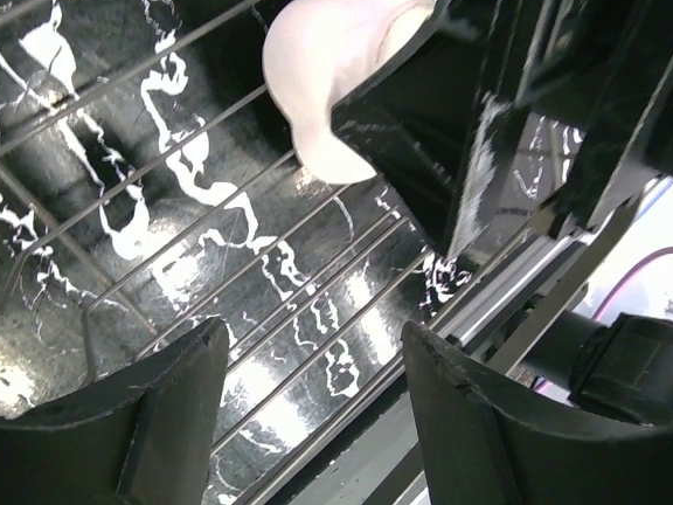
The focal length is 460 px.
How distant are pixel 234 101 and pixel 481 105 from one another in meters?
0.137

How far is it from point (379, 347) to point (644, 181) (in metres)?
0.215

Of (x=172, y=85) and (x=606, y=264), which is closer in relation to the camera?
(x=172, y=85)

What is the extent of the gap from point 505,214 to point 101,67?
0.291 m

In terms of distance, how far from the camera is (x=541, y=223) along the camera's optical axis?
130 millimetres

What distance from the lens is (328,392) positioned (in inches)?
11.83

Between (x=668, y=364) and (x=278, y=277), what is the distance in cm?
26.1

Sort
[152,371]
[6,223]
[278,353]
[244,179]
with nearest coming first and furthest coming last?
1. [152,371]
2. [6,223]
3. [244,179]
4. [278,353]

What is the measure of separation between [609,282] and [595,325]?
0.170 m

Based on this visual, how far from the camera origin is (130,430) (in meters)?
0.070

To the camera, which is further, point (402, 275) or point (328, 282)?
point (402, 275)

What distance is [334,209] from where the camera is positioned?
0.259 m

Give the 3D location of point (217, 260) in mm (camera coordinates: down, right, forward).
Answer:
(4, -59, 225)

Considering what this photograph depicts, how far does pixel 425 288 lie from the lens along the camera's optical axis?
0.327 metres

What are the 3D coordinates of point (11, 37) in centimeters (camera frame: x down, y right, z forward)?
(-7.4, -11.3, 15.5)

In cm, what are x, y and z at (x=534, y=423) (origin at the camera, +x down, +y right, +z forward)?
(2.5, 2.9, 6.6)

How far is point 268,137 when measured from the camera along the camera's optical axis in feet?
0.731

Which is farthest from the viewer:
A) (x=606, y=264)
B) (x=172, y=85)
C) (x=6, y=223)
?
(x=606, y=264)

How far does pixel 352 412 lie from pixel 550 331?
0.572 ft

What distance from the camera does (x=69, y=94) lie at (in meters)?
0.170

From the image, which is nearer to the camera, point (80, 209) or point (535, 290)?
point (80, 209)

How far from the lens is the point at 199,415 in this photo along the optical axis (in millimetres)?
110

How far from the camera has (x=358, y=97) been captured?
15.8 cm
